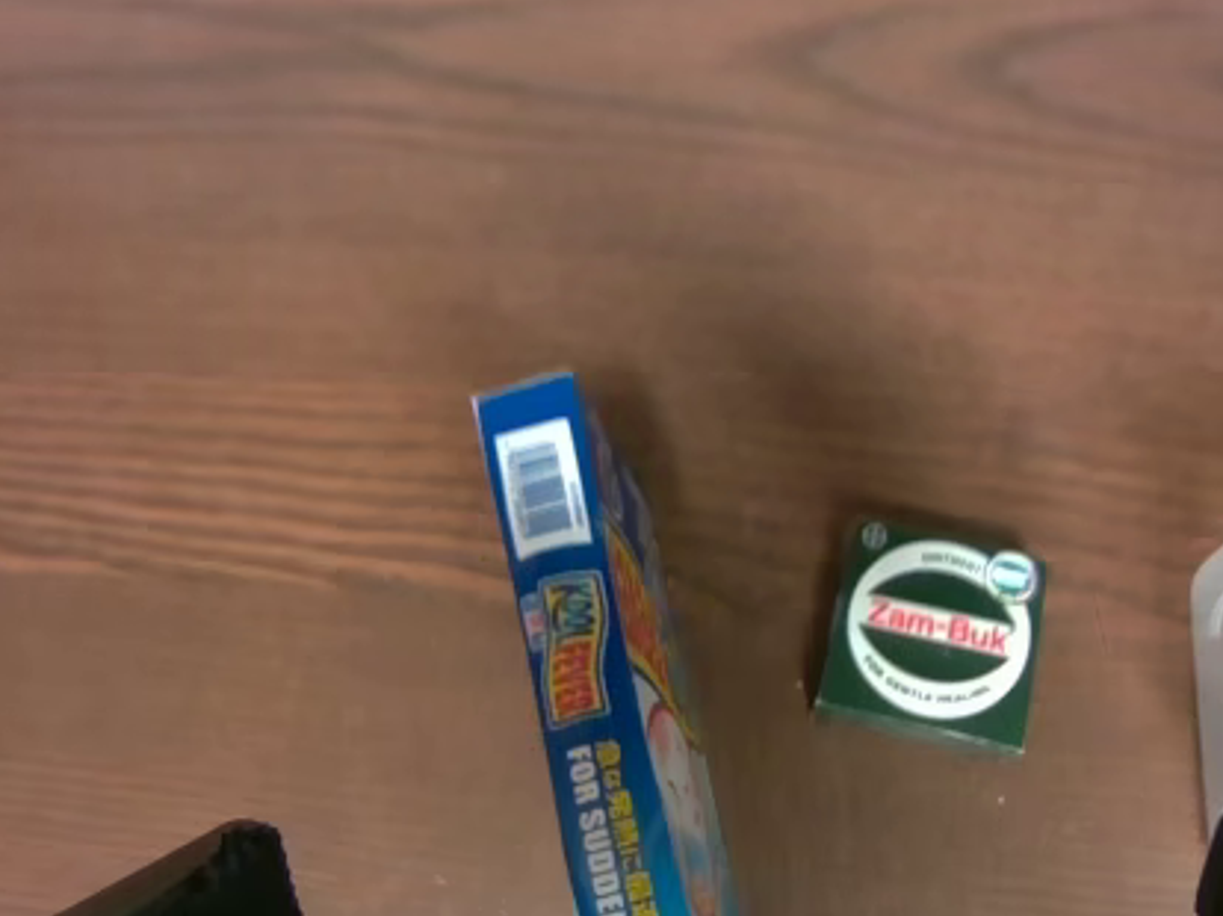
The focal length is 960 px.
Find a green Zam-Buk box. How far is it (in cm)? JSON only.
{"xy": [929, 672], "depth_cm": 28.7}
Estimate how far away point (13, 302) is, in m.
0.373
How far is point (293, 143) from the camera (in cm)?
39.9
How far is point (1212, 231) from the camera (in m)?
0.373
